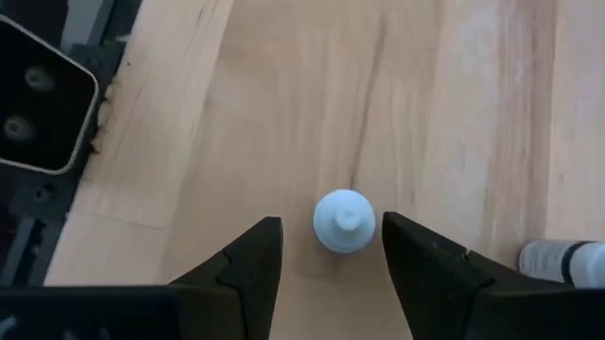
<question>Right or left: which way to slide the gripper toward the white cap located at (x=587, y=264)?</question>
<answer>Right.</answer>
<question>what's the side-to-side gap from the fingers to the tiny white-capped bottle located at (x=561, y=261)
I need it in cm.</question>
<answer>6.6 centimetres to the right.</answer>
<question>Estimate the camera's range to the white cap located at (x=587, y=264). I need it in cm.</question>
<answer>8.3 centimetres.</answer>
<question>Report the depth value at the tiny white-capped bottle located at (x=561, y=261). I need it in cm.</question>
<answer>9.0 centimetres.</answer>
